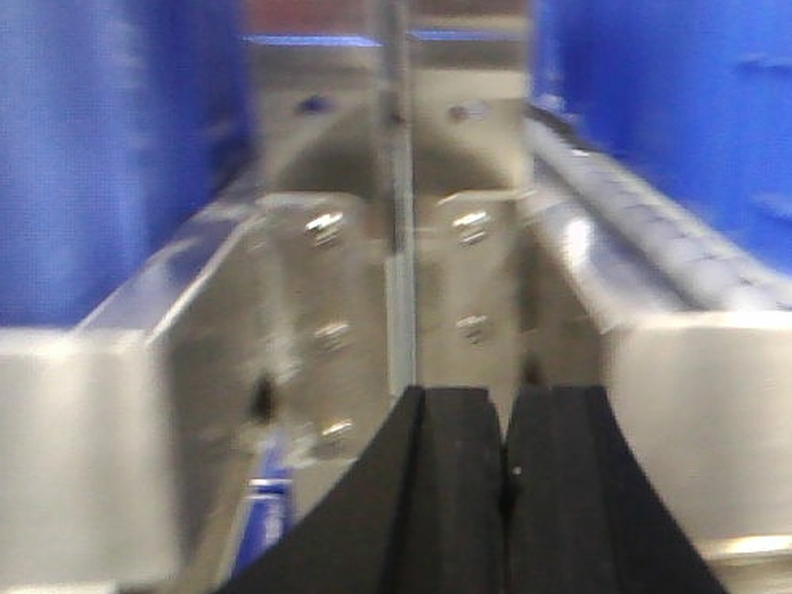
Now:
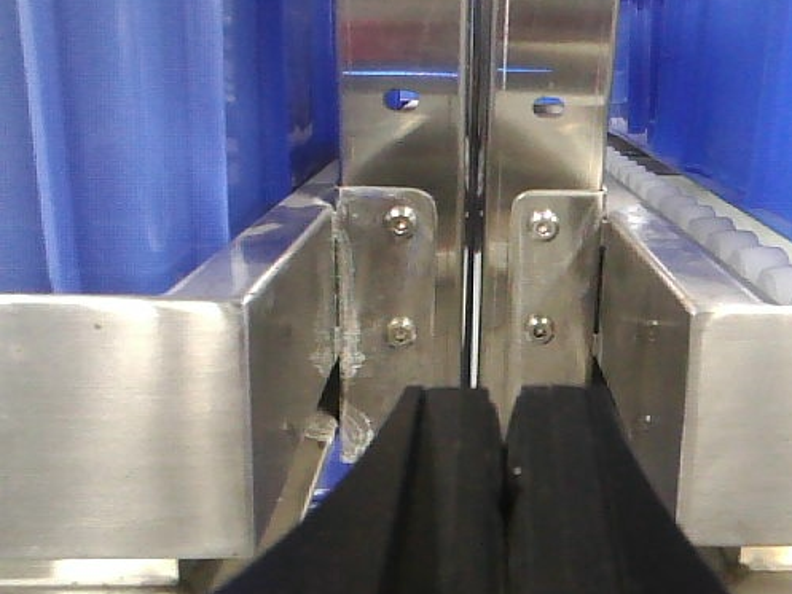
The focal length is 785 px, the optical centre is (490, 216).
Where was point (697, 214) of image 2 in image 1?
[624, 203]
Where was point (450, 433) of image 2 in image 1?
on the gripper
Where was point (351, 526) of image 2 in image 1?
on the gripper
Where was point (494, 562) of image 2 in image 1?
on the gripper
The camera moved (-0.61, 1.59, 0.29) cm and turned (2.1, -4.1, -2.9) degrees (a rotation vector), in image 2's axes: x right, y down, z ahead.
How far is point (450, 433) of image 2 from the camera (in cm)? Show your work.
Match in image 1: it moves with the camera, so can't triangulate
Depth by eye ~ 9.8 cm
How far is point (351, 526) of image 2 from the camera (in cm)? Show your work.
Match in image 1: it moves with the camera, so can't triangulate
Depth by eye ~ 7.9 cm
